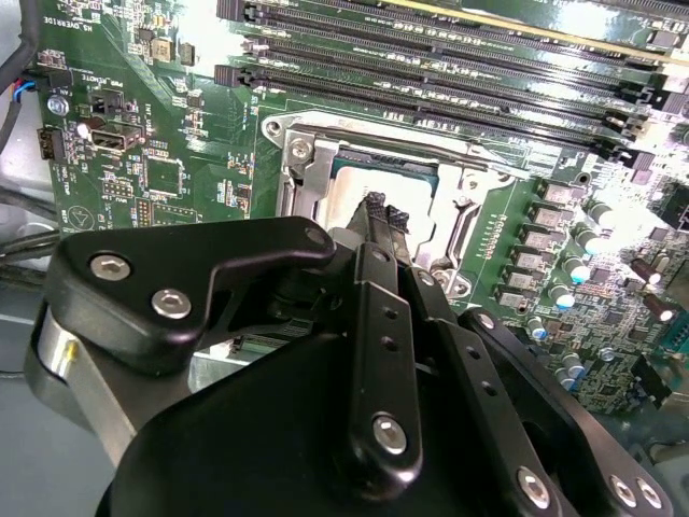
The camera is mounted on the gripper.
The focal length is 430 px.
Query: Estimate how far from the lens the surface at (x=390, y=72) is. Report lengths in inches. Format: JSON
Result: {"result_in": 6.1}
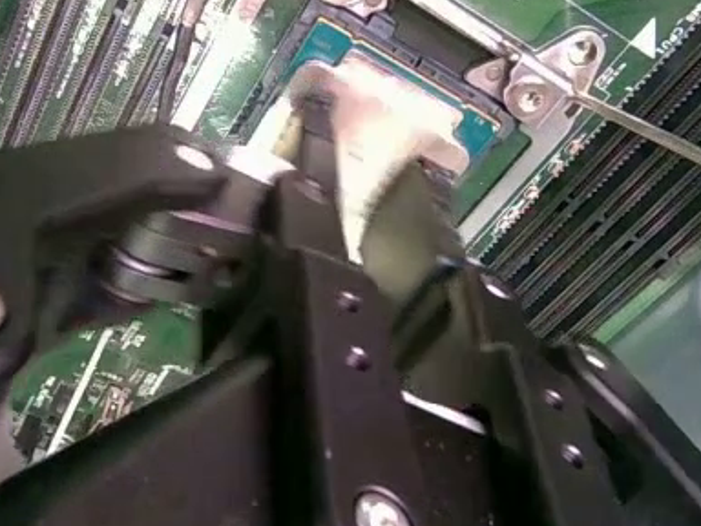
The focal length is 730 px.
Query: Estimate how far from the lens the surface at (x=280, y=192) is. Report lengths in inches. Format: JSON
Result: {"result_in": 4.4}
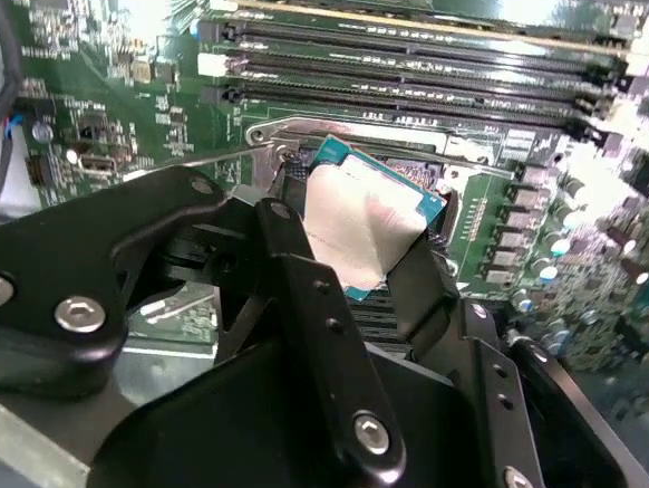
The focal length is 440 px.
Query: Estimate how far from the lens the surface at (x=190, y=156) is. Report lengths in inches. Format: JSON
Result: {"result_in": 7.3}
